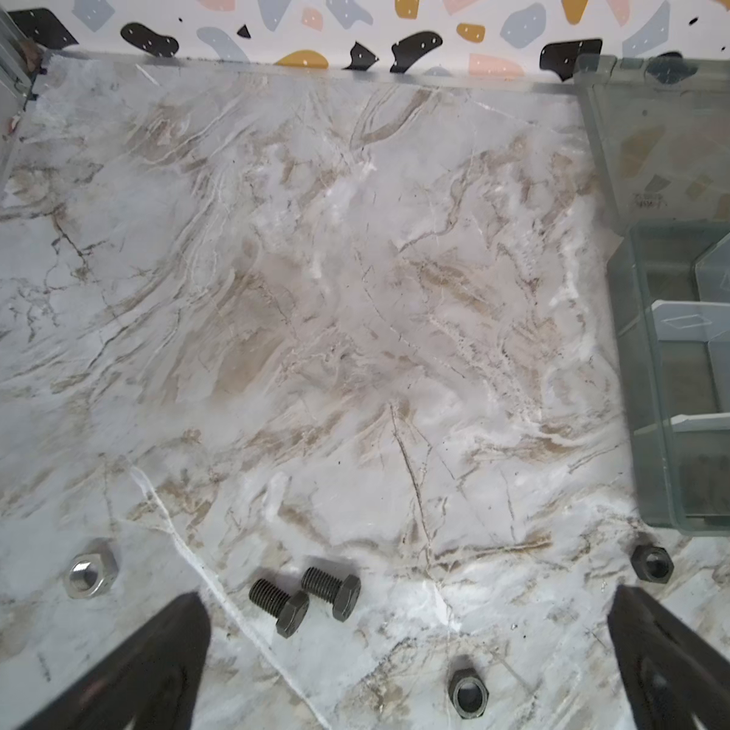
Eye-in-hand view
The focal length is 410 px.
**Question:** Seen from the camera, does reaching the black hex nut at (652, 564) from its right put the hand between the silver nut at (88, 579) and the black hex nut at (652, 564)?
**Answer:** no

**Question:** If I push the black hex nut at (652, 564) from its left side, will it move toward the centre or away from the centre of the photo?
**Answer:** away from the centre

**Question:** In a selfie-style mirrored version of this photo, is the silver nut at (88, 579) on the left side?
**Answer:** no

